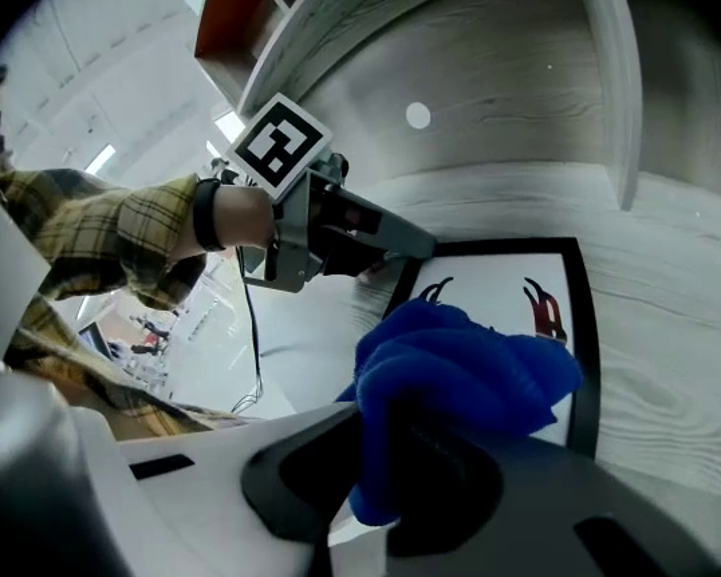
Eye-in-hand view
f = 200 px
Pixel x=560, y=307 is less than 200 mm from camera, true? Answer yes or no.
Yes
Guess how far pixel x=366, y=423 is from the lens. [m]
0.088 m
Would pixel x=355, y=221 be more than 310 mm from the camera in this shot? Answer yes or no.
No
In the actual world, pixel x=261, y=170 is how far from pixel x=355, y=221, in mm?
82 mm
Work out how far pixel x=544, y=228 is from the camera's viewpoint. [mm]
151 mm
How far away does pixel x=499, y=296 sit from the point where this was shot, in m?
0.134 m
